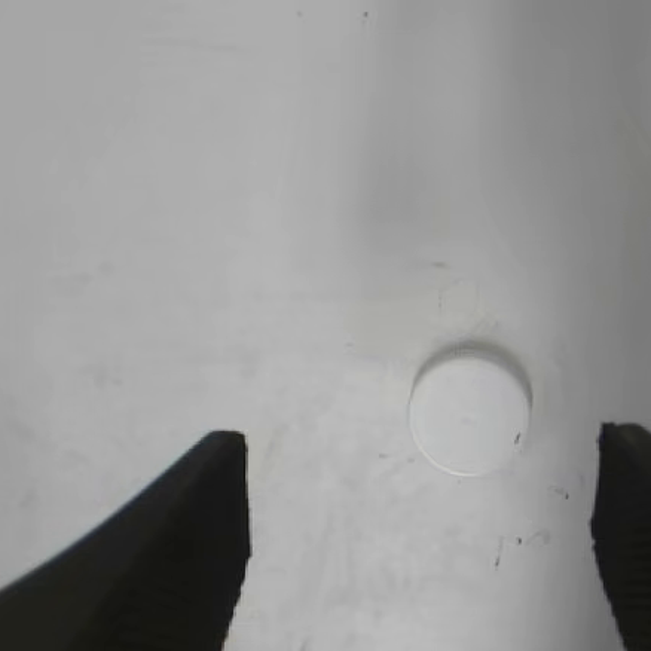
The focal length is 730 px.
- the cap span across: 4 centimeters
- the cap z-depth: 22 centimeters
